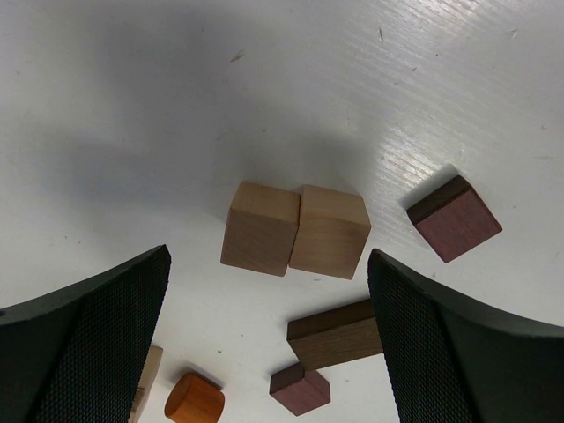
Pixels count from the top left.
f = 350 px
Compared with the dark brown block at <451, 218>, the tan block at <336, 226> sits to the left in the photo.
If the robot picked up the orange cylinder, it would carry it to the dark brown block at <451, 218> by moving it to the right in the frame.
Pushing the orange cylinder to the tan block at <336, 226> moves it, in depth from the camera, closer
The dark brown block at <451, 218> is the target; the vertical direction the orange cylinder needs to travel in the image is up.
